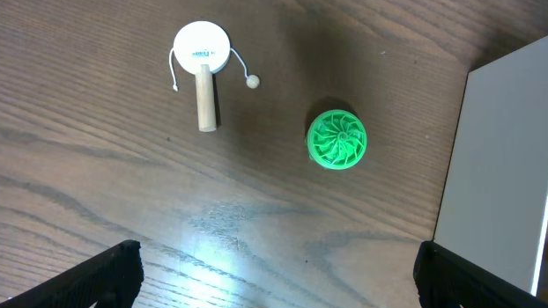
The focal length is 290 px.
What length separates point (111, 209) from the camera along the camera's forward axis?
252mm

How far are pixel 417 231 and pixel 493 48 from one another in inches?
7.93

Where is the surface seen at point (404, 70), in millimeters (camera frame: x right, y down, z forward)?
(128, -82, 279)

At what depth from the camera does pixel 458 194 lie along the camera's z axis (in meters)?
0.250

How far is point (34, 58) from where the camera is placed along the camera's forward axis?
25.7 centimetres

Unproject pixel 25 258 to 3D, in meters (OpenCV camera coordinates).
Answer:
(-0.214, 0.090, 0.245)

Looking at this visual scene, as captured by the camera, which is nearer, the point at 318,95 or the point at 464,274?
the point at 464,274

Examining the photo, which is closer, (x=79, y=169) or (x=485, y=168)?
(x=485, y=168)

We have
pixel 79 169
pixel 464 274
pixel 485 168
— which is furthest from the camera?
pixel 79 169

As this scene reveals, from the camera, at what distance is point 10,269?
0.244 m

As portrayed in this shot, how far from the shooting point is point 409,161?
27.3 cm

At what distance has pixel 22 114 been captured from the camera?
25.3cm

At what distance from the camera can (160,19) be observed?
0.267 metres

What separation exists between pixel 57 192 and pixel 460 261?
297mm

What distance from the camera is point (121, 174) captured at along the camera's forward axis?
25.5cm

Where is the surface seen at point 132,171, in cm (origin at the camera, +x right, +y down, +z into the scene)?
(-12.7, 1.5, 25.6)

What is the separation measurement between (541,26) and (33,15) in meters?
0.495

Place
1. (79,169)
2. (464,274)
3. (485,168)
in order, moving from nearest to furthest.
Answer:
(464,274) < (485,168) < (79,169)

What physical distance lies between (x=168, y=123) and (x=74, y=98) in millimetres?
87

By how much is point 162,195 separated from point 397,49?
0.863 feet

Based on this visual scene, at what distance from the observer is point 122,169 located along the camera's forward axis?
0.255 metres

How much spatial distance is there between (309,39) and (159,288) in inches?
10.51
